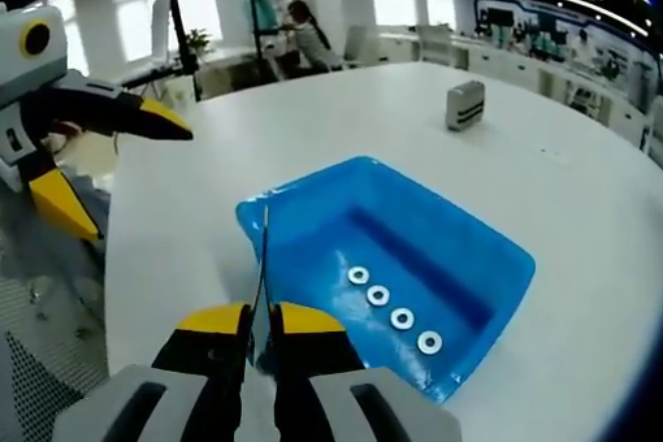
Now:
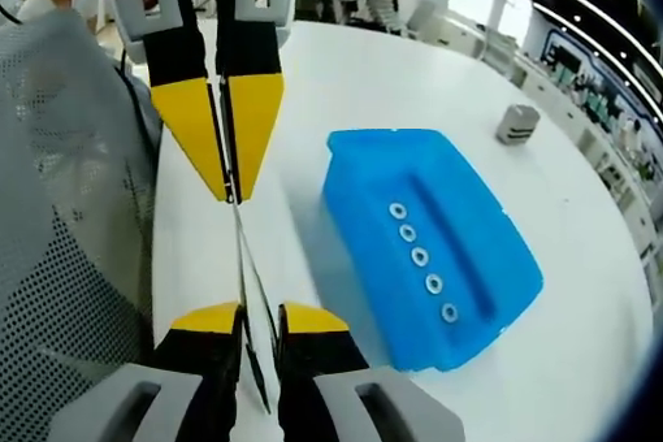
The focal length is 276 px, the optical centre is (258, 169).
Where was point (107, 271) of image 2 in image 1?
[68, 378]
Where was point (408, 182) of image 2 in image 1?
[349, 219]
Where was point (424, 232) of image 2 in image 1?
[379, 265]
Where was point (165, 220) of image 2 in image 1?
[114, 325]
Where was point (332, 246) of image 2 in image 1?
hidden
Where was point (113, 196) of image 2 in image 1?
[65, 312]
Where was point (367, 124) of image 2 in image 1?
[300, 175]
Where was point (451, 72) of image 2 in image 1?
[388, 85]
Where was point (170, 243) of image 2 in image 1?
[121, 346]
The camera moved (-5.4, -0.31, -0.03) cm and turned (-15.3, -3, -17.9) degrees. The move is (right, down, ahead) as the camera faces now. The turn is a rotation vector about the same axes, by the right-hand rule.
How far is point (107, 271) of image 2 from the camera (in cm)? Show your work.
Match in image 1: (68, 378)
Lens distortion: too large to triangulate
Depth ≈ 13.8 cm
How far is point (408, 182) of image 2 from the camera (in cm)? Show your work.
Match in image 1: (349, 219)
Lens distortion: too large to triangulate
Depth ≈ 22.1 cm
